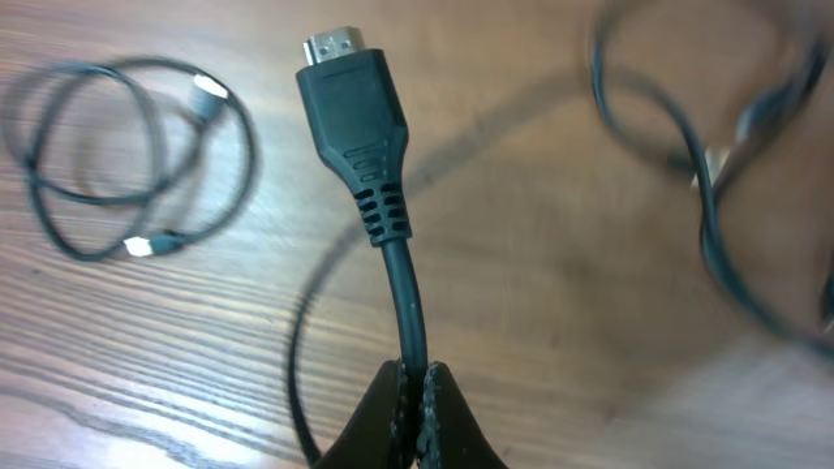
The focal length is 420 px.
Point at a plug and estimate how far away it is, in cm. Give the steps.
Position in the image: (345, 84)
Edge pixels: (316, 149), (405, 123)
Span in pixels = sqrt((405 - 316)^2 + (149 - 123)^2) = 93 px
True span ≈ 2.1 cm
Distance = focal length * true span / span in pixels = 420 * 2.1 / 93 = 9.5 cm
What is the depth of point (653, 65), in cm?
29.1
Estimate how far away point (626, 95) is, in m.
0.29
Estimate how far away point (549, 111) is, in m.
0.29
